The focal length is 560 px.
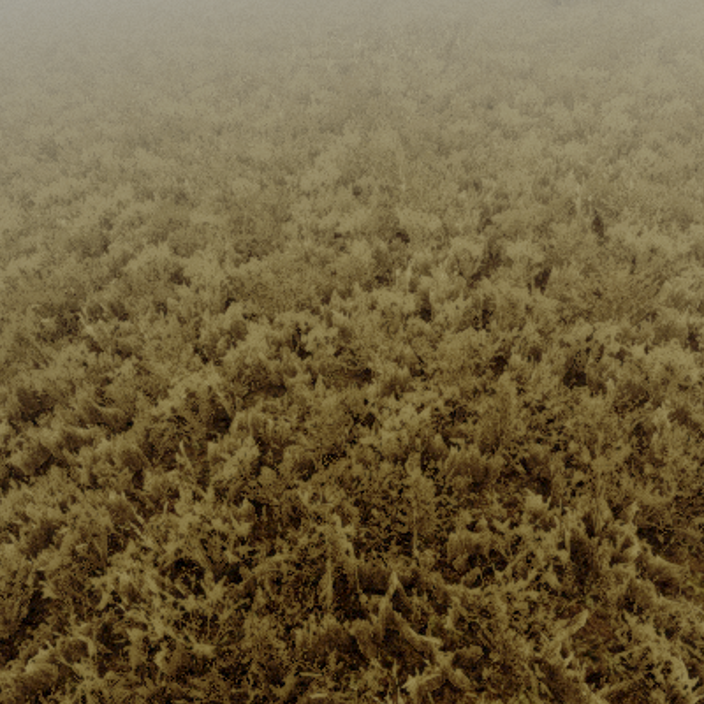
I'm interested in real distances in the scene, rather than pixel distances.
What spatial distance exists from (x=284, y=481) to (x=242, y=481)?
37 cm

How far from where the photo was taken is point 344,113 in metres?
10.5

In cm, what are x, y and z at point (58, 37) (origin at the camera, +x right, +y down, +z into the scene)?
(-1224, -1314, 2273)

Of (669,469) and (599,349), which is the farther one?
(599,349)

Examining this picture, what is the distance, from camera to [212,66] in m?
15.8

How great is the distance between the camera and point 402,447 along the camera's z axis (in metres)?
4.30

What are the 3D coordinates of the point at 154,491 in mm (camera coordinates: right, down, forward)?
(-1545, 1081, 4407)

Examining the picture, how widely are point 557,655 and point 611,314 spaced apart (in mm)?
3246

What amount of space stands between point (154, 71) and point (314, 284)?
1309cm

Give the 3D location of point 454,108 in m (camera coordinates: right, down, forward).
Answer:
(1.81, -4.32, 9.81)

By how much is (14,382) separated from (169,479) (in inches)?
78.4

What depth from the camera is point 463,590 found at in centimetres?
345

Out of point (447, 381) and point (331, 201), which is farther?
point (331, 201)

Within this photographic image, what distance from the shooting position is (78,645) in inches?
138

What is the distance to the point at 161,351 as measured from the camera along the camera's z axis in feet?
17.7

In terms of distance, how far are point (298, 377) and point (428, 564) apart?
206cm

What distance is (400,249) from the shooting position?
6.81 metres

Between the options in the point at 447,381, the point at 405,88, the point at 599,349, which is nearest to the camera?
the point at 447,381

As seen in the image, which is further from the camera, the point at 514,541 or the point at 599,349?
the point at 599,349

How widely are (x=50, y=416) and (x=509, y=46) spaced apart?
13169mm

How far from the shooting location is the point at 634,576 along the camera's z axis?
338 centimetres

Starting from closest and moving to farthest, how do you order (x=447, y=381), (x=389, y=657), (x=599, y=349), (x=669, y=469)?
(x=389, y=657), (x=669, y=469), (x=447, y=381), (x=599, y=349)

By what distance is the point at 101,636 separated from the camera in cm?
364
